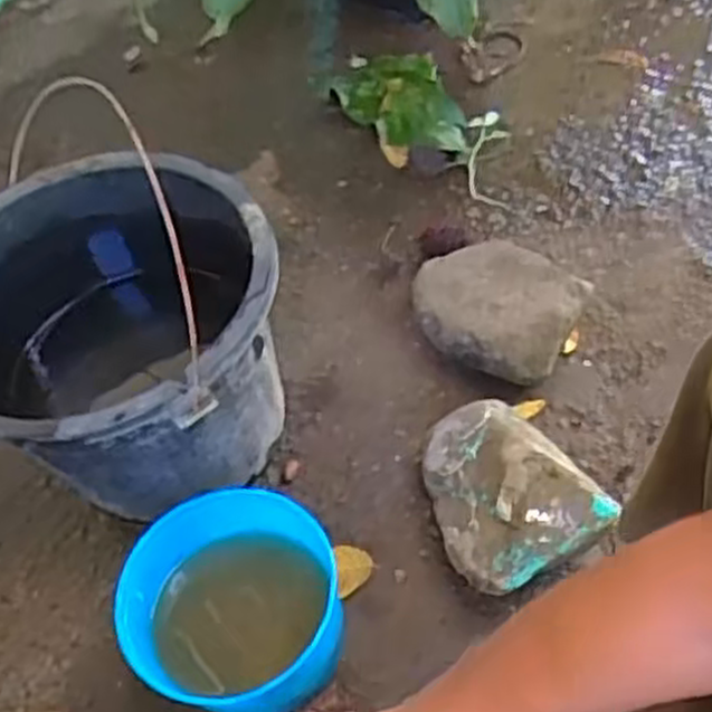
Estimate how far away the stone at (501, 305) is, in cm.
85.9
